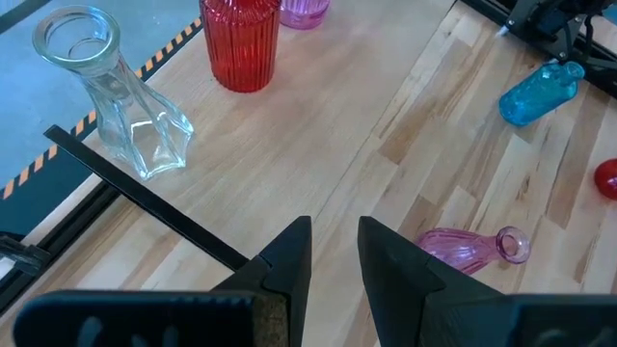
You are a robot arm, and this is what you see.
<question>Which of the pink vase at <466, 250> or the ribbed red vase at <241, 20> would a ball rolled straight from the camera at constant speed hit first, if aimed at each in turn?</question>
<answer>the ribbed red vase</answer>
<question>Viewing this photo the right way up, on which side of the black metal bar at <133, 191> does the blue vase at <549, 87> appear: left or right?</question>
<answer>right</answer>
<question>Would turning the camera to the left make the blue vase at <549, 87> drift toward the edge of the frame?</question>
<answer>yes</answer>
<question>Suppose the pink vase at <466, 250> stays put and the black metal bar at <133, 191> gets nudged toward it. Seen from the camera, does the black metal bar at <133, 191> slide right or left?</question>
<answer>right</answer>
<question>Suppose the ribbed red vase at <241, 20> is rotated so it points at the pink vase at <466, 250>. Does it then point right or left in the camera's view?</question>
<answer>right</answer>
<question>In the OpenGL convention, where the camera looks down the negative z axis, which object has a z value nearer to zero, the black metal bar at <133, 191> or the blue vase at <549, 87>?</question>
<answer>the black metal bar</answer>
